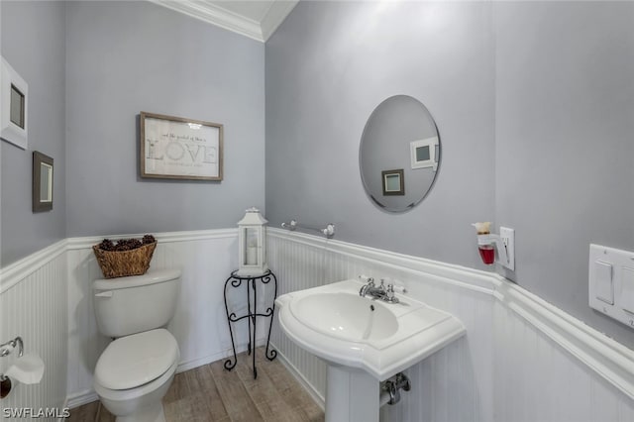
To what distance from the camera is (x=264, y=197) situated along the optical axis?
2.19 metres

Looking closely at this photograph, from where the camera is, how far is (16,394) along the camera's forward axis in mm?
827

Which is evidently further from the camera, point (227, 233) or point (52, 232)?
point (227, 233)

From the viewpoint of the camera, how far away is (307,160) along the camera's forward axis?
64.9 inches

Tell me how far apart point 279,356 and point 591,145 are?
6.90 feet

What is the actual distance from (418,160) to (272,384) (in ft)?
5.62

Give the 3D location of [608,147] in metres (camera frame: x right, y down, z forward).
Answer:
(0.50, -0.11, 0.43)

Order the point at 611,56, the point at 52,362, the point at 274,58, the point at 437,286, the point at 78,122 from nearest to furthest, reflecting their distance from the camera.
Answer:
the point at 611,56 < the point at 437,286 < the point at 52,362 < the point at 78,122 < the point at 274,58

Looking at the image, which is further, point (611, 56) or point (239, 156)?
point (239, 156)

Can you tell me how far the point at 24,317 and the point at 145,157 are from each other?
3.58ft

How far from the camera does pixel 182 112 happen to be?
1840mm

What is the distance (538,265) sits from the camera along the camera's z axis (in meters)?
0.61

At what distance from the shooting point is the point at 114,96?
1626 millimetres

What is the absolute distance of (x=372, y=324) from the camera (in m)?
1.03

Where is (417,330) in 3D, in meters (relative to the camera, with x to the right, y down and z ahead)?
(0.32, 0.38, 0.80)

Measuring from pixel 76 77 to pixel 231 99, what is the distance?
0.92m

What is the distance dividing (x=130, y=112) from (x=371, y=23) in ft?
5.27

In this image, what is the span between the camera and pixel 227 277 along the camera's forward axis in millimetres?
2020

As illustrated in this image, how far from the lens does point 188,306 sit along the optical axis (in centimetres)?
187

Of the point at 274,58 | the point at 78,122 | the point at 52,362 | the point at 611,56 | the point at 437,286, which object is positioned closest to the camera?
the point at 611,56

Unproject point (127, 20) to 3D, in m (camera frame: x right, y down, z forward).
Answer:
(-1.26, -1.27, 1.66)

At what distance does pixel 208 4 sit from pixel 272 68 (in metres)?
0.60

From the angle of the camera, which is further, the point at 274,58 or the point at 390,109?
the point at 274,58
